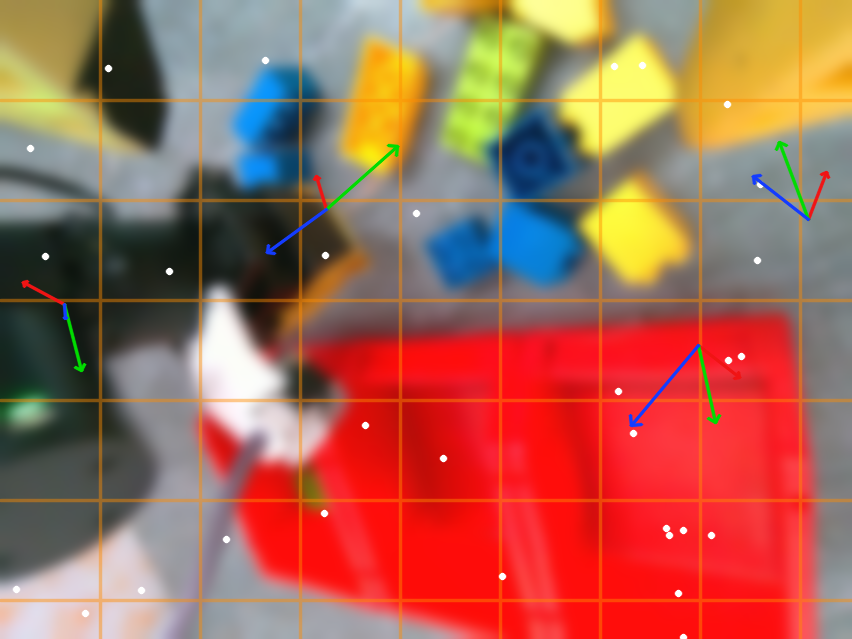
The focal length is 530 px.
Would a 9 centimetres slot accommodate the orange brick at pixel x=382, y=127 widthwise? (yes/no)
yes
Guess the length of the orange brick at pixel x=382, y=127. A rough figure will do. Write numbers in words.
six centimetres
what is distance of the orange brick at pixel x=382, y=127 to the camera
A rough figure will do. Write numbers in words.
twenty-nine centimetres
